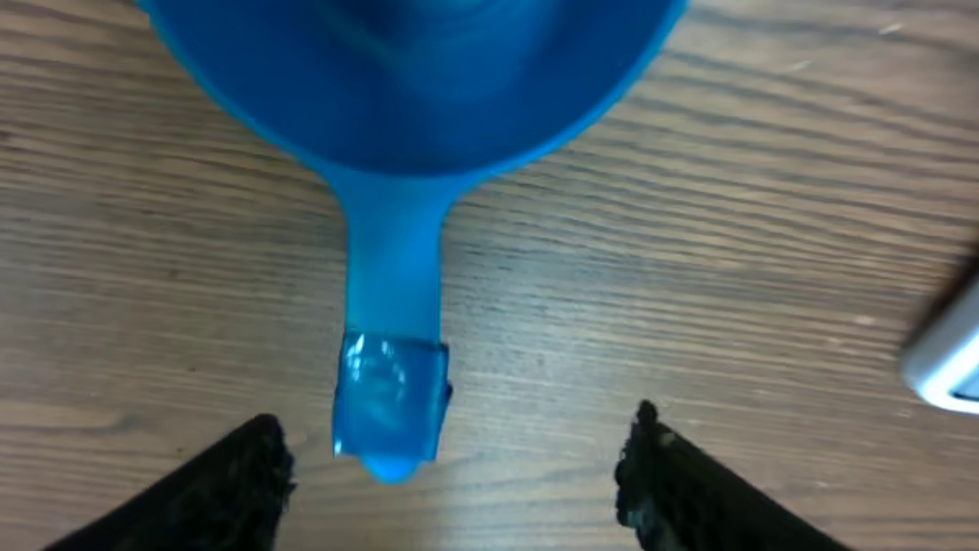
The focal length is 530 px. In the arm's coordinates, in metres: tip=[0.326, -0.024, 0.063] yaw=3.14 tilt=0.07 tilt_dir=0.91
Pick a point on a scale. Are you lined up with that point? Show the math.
Scale: pixel (955, 355)
Going straight down, the gripper lands at: (474, 254)
Gap right in the image ≈ 0.138 m
Gap up in the image ≈ -0.021 m
Image right, in the arm's axes = (cos(yaw), sin(yaw)) = (cos(3.14), sin(3.14)) = (-1.000, 0.002)
Image up, in the arm's axes = (-sin(yaw), cos(yaw)) = (-0.002, -1.000)
Move = gap right × image right + gap up × image up = 0.138 × (-1.000, 0.002) + (-0.021) × (-0.002, -1.000) = (-0.138, 0.021) m
Goal = tip + move = (0.326, -0.024) + (-0.138, 0.021) = (0.188, -0.003) m
Distance to move = √((-0.138)² + 0.021²) = 0.140 m
Lined up (within 0.02 m)? 0.140 ≥ 0.02, so no
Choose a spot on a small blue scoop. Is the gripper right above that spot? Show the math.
Small blue scoop: pixel (415, 74)
Going straight down, the gripper lands at: (474, 254)
Gap right in the image ≈ -0.014 m
Gap up in the image ≈ 0.052 m
Image right, in the arm's axes = (cos(yaw), sin(yaw)) = (cos(3.14), sin(3.14)) = (-1.000, 0.002)
Image up, in the arm's axes = (-sin(yaw), cos(yaw)) = (-0.002, -1.000)
Move = gap right × image right + gap up × image up = -0.014 × (-1.000, 0.002) + 0.052 × (-0.002, -1.000) = (0.014, -0.052) m
Goal = tip + move = (0.326, -0.024) + (0.014, -0.052) = (0.340, -0.076) m
Distance to move = √(0.014² + (-0.052)²) = 0.054 m
Lined up (within 0.02 m)? 0.054 ≥ 0.02, so no
